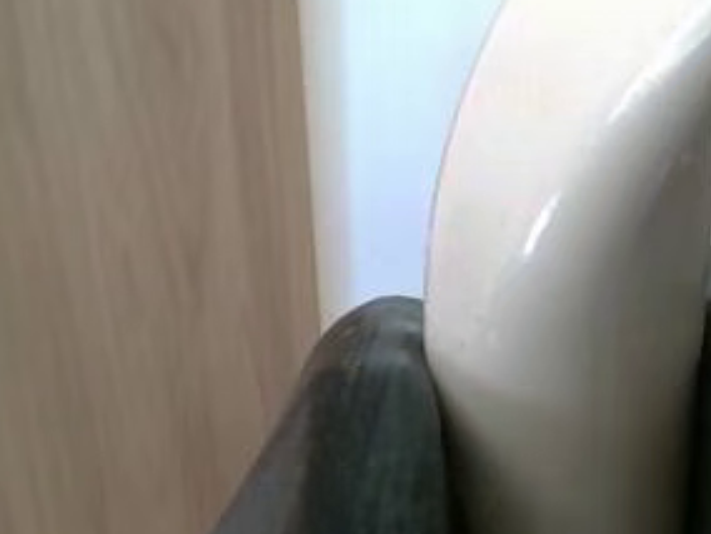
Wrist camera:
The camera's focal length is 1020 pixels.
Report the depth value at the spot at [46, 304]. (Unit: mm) Around 946 mm.
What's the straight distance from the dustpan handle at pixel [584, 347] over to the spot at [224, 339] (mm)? Around 989 mm.
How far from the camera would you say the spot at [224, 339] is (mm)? Around 1043 mm.
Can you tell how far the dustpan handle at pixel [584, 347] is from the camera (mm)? Around 67 mm.
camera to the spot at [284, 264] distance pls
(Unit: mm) Around 1048 mm.
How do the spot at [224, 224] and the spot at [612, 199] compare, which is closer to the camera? The spot at [612, 199].
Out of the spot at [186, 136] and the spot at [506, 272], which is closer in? The spot at [506, 272].
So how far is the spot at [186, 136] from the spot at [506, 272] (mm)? Around 911 mm.
